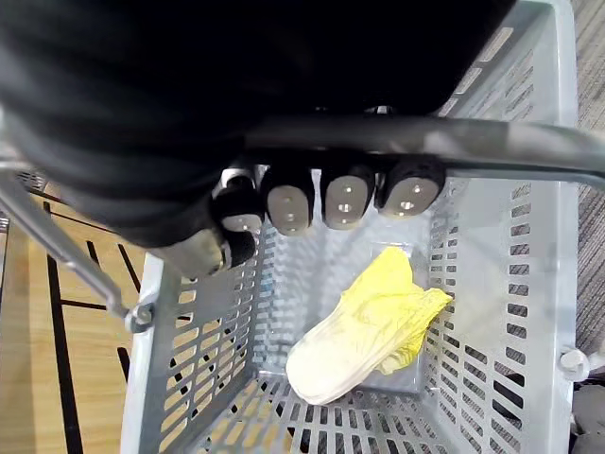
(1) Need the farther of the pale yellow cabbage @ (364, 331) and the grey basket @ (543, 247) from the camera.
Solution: pale yellow cabbage
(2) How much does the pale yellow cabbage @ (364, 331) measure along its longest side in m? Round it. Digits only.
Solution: 0.17
